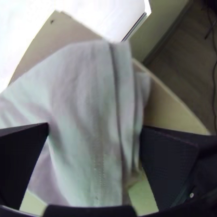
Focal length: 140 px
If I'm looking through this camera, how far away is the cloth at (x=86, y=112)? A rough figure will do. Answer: ~9 centimetres
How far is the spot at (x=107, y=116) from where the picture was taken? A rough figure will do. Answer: ~9 centimetres
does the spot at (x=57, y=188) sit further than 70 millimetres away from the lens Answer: yes
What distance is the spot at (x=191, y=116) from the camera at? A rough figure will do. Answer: ~11 centimetres
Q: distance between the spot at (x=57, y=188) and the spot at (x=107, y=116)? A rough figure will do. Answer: ~10 centimetres
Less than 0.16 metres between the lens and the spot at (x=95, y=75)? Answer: yes
